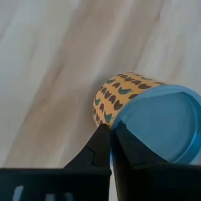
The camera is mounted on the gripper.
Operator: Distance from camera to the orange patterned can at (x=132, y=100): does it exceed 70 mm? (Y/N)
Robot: Y
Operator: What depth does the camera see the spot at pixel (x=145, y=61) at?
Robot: About 195 mm
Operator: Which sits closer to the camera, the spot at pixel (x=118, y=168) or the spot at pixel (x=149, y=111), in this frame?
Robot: The spot at pixel (x=118, y=168)
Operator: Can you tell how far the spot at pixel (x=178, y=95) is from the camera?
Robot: About 125 mm
